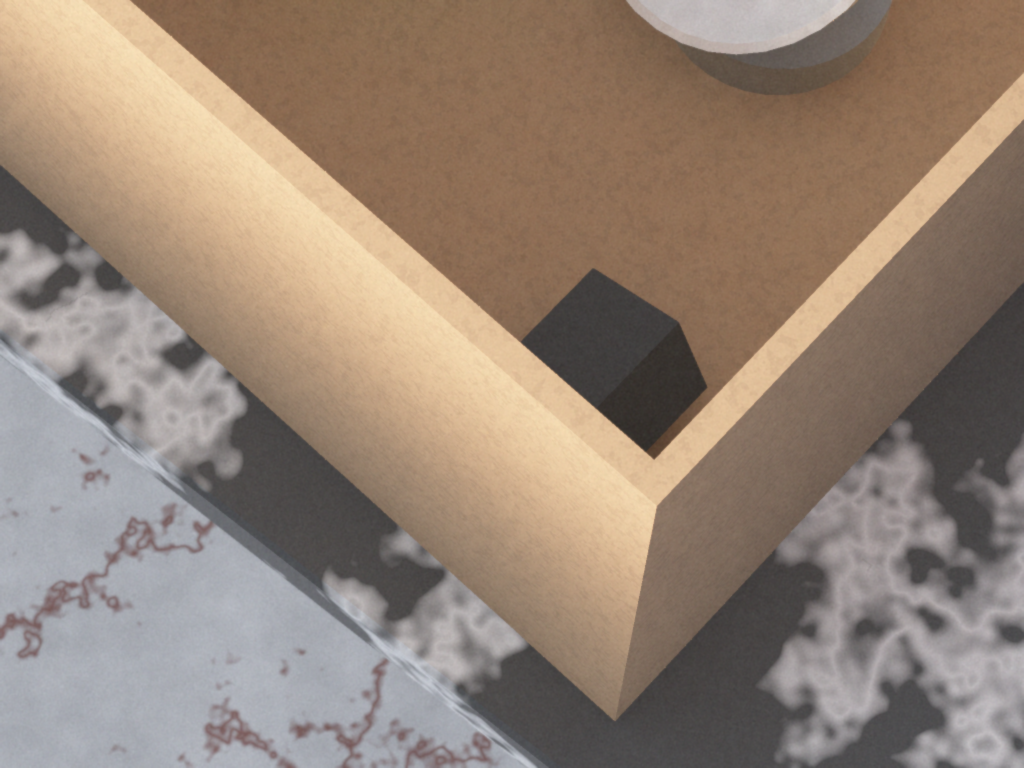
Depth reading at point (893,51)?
~87.2 cm

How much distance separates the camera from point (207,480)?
~83.2 cm

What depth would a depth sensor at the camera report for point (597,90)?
~86.8 cm

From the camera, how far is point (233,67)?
~86.9 cm

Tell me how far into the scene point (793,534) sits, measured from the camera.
~82.8 cm

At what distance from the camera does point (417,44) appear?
~87.2 cm

